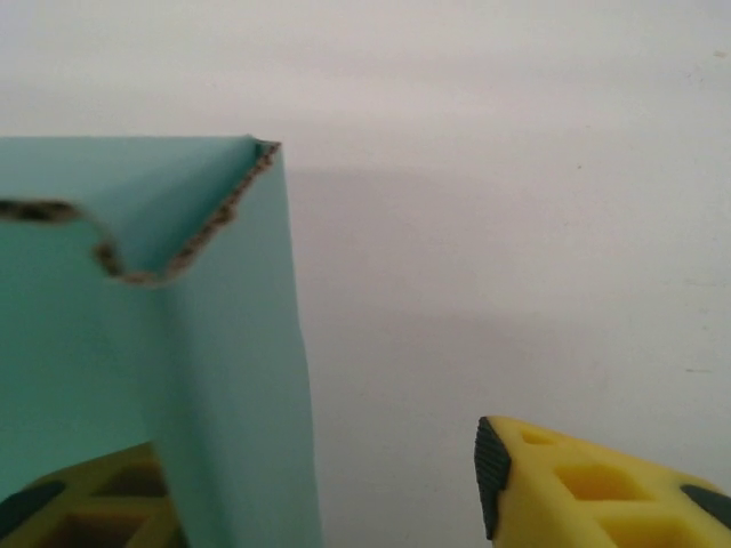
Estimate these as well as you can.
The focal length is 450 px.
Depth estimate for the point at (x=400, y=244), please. About 6.5 inches from the camera.
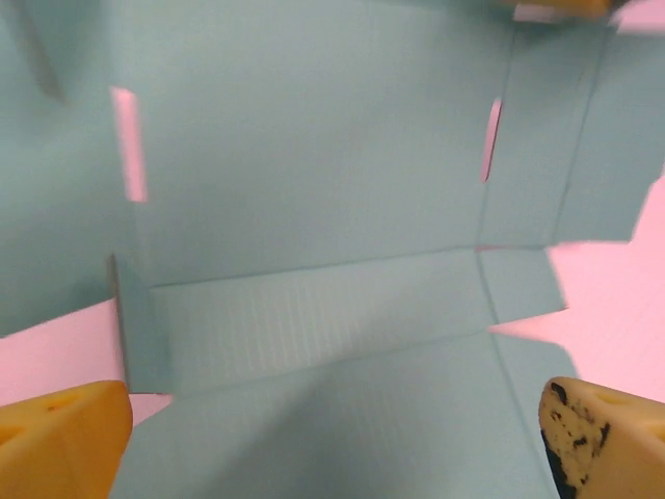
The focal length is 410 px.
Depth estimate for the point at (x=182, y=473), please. About 6.7 inches from the camera.
